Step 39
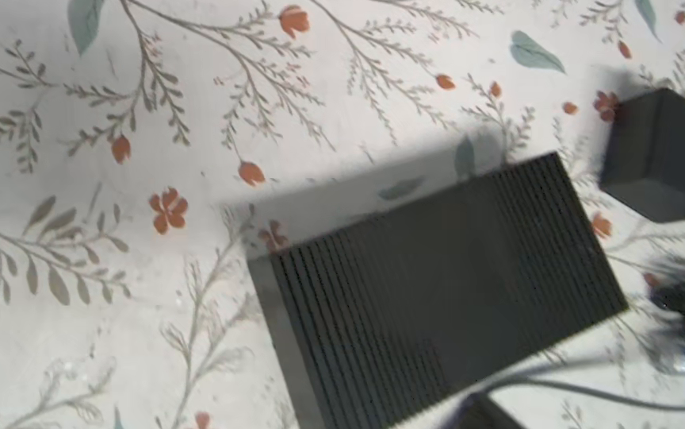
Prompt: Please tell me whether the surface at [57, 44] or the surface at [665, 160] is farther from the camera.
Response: The surface at [665, 160].

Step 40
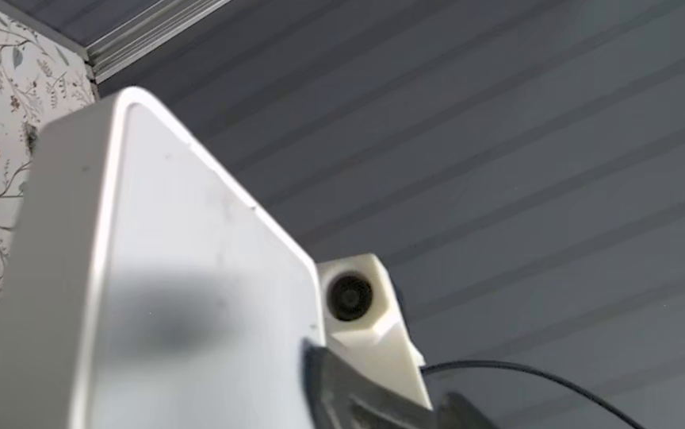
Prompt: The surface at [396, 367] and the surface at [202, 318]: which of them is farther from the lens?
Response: The surface at [396, 367].

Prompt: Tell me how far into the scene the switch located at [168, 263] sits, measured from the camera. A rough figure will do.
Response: Roughly 10 centimeters.

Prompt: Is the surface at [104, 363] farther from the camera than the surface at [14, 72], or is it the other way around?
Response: The surface at [14, 72].

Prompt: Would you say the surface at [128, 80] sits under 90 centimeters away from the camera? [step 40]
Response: Yes.

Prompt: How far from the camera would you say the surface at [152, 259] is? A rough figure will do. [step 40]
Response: Roughly 9 centimeters.

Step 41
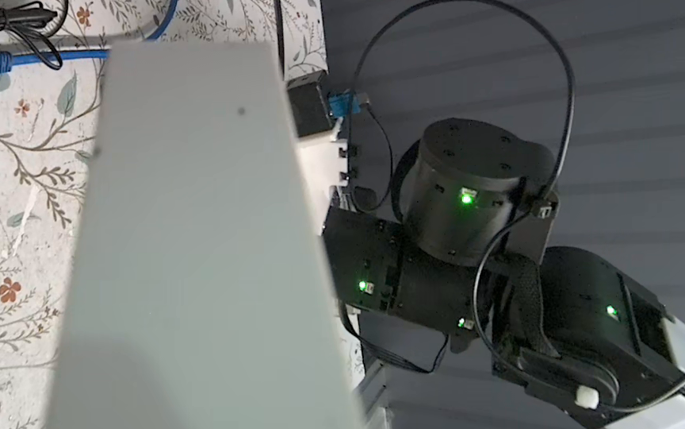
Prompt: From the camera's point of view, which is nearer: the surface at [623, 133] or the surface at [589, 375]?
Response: The surface at [589, 375].

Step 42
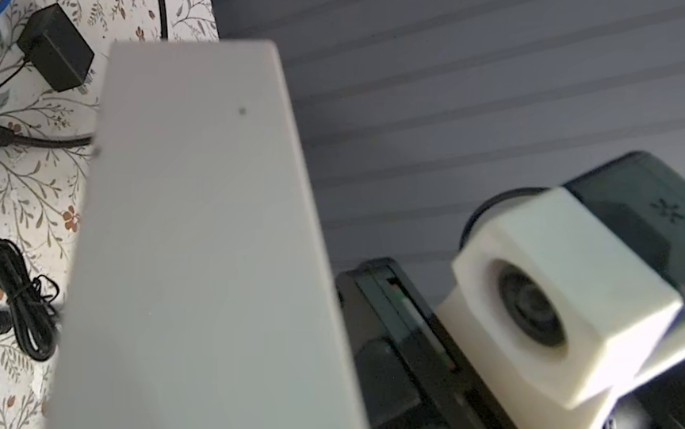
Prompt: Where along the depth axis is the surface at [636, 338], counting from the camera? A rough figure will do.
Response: Roughly 13 centimeters.

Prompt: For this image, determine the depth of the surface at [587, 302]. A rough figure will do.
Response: Roughly 12 centimeters.

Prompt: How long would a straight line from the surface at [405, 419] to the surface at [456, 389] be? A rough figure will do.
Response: Roughly 2 centimeters.

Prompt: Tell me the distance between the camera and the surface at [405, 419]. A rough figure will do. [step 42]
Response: Roughly 18 centimeters.

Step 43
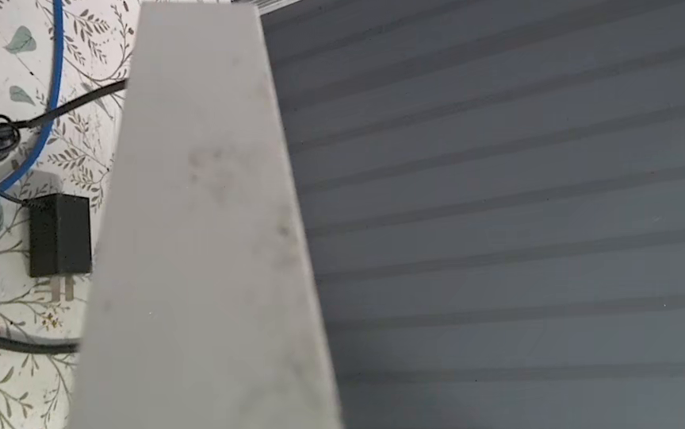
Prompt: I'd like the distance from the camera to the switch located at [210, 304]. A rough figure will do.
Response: Roughly 5 centimeters.

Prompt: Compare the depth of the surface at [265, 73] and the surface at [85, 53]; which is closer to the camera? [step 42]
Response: The surface at [265, 73].

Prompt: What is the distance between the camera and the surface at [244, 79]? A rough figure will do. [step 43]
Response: Roughly 8 centimeters.

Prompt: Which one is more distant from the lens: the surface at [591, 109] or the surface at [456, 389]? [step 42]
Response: The surface at [591, 109].

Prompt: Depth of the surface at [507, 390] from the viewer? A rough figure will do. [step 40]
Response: Roughly 64 centimeters.

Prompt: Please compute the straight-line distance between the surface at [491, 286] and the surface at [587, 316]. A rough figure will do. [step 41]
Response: Roughly 5 centimeters.

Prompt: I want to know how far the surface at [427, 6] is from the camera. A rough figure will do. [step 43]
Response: Roughly 73 centimeters.

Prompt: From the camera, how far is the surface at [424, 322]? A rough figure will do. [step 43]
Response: Roughly 71 centimeters.

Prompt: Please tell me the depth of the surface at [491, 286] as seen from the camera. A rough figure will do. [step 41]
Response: Roughly 37 centimeters.

